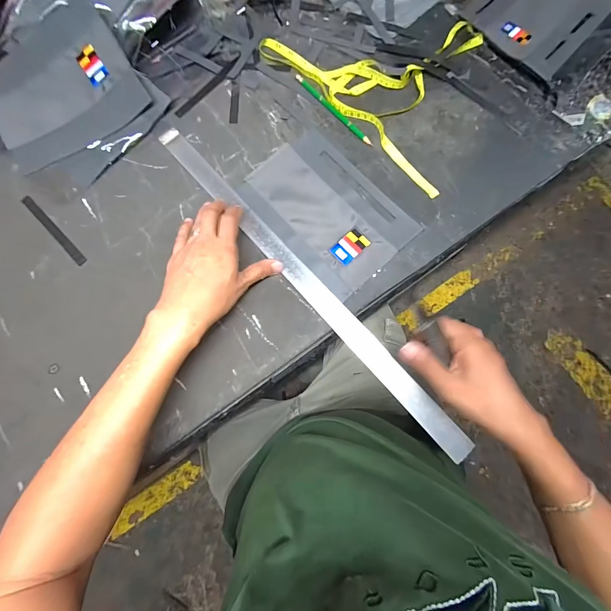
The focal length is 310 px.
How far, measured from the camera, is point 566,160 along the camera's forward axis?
0.431m

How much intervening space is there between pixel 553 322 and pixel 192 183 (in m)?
1.489

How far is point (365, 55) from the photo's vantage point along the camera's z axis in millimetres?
474

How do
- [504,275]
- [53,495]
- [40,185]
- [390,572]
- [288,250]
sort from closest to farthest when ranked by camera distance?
[390,572]
[53,495]
[288,250]
[40,185]
[504,275]

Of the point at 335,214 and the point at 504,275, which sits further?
the point at 504,275

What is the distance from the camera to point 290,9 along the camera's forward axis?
19.51 inches

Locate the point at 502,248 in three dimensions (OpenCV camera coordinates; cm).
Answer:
(86.8, -25.5, 133.2)

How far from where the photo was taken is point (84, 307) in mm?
417

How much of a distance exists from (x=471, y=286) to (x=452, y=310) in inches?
5.51

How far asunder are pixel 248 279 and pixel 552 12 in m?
0.692

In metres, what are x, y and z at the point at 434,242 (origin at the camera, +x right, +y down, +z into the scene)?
(0.173, -0.085, 0.408)

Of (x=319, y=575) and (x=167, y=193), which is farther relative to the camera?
(x=167, y=193)

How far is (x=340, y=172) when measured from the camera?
0.437 meters

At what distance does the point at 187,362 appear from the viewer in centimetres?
39.8

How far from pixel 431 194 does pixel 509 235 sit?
1185 mm

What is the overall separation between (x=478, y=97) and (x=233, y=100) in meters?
0.378

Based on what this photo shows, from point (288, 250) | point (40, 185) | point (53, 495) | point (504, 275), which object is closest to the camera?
point (53, 495)

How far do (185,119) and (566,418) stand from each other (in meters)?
1.537

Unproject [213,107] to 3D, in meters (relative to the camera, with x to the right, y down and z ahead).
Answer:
(-0.140, -0.305, 0.472)

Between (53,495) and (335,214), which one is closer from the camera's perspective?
(53,495)

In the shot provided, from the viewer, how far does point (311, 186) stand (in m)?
0.435

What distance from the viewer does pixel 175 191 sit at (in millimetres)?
446

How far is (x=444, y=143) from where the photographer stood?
44.3cm
